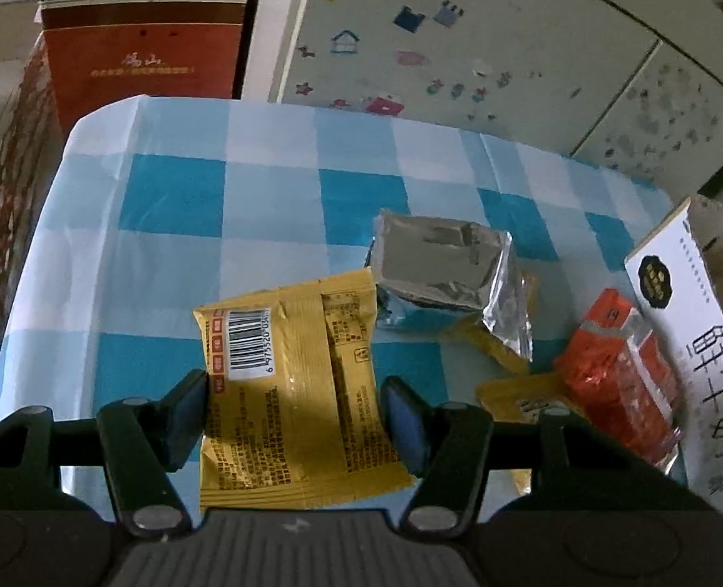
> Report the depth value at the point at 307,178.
26.0 cm
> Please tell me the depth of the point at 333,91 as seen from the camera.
28.6 cm
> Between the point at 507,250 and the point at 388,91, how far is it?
14.4 cm
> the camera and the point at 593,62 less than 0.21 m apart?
No
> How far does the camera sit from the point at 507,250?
22.3 cm
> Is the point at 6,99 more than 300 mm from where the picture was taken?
Yes
